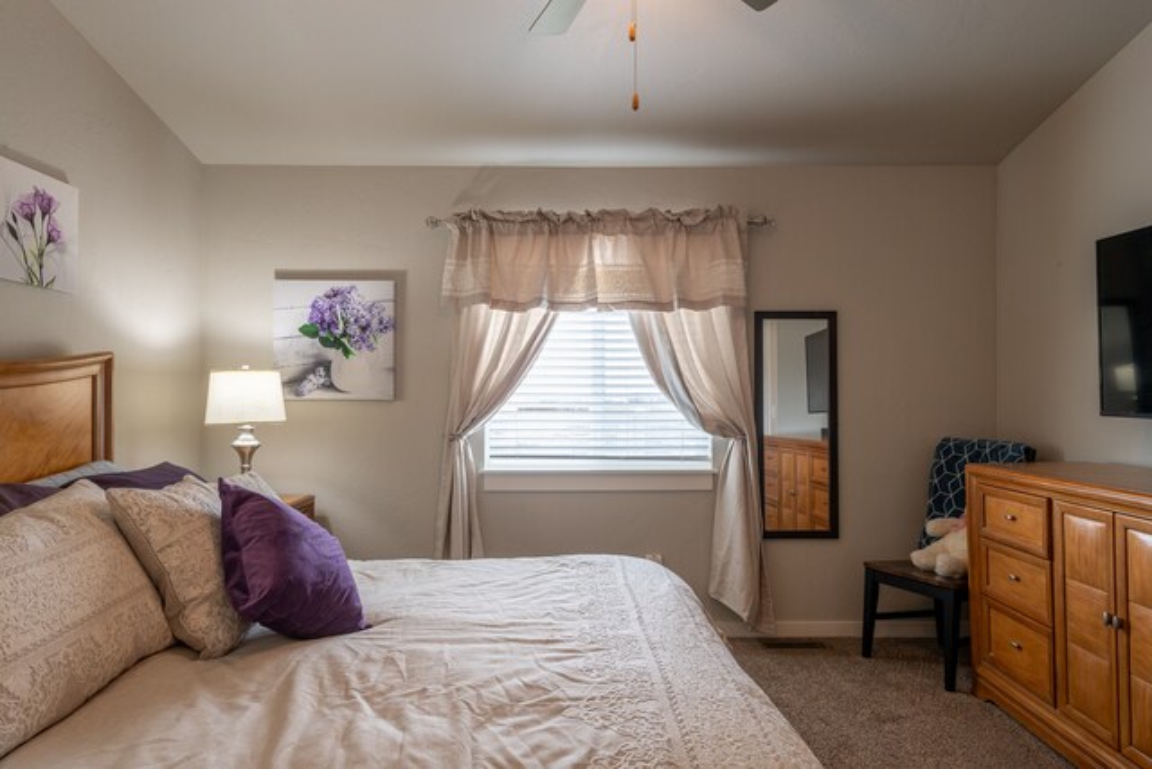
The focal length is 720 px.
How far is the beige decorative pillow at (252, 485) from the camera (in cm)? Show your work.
Edge pixels: (223, 478), (280, 497)
Actual size: about 17.8 cm
Size in the image = sqrt((280 - 223)^2 + (497 - 478)^2) = 60 px
Depth = focal length * actual size / size in the image = 720 * 17.8 / 60 = 213.6 cm
